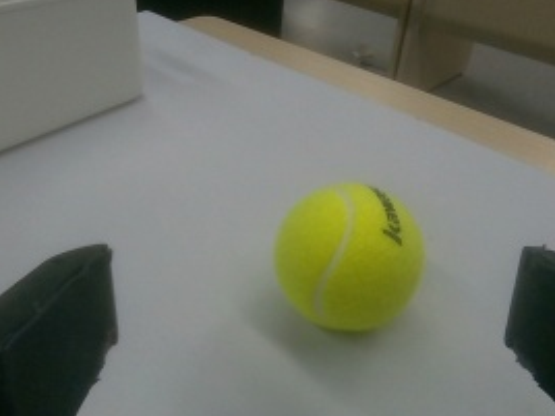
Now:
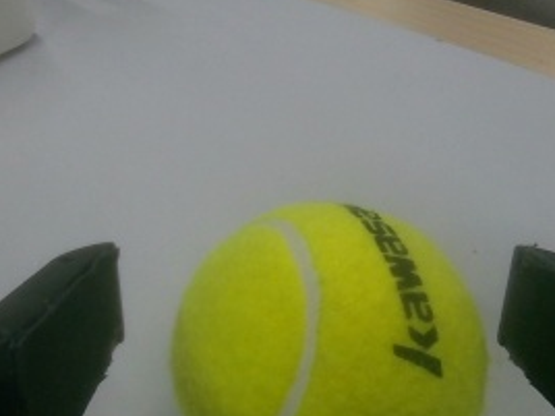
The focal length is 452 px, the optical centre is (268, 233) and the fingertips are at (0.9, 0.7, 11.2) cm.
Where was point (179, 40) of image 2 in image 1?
[242, 105]
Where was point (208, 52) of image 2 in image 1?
[262, 115]
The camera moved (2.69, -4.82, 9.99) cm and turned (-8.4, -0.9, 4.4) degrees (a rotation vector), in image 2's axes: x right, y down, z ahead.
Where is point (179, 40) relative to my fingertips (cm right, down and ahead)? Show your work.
Same point in image 1: (242, 105)
Lens distortion: small
With the camera's turn undone = (242, 105) rotated by (8.4, 0.9, -4.4) degrees = (235, 32)
Shift in x = 235 - 179 = 56 px
Pixels from centre = 235 - 268 = -33 px
Depth = (focal length · move right - pixels from centre · move ahead) / shift = (452 · 2.69 - (-33) · 9.99) / 56 = (1215.88 - (-329.67)) / 56 = 1545.55 / 56 = 27.6 cm
Right of the camera = (x - centre x) · depth / focal length = (179 - 268) · 27.6 / 452 = -5.4 cm
Down from the camera = (y - centre y) · depth / focal length = (40 - 233) · 27.6 / 452 = -11.8 cm
From the fingertips = (right, down, depth) - fingertips = (-5.4, -11.8, 27.6) - (0.9, 0.7, 11.2) = (-6.3, -12.5, 16.4) cm
Would closing now pinch that exact spot? no
